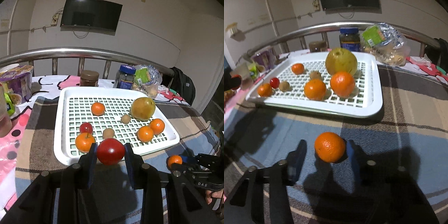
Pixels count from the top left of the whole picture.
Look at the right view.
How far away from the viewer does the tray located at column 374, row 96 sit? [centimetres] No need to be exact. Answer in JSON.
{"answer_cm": 15}
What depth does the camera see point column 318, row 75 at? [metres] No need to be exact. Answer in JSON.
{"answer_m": 0.23}
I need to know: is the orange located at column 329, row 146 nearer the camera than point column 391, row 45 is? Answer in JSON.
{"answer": true}
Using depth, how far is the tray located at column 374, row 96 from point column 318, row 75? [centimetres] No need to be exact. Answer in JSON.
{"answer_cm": 14}
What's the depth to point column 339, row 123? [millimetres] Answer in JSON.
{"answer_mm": 170}
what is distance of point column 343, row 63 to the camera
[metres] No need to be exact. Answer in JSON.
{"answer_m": 0.19}
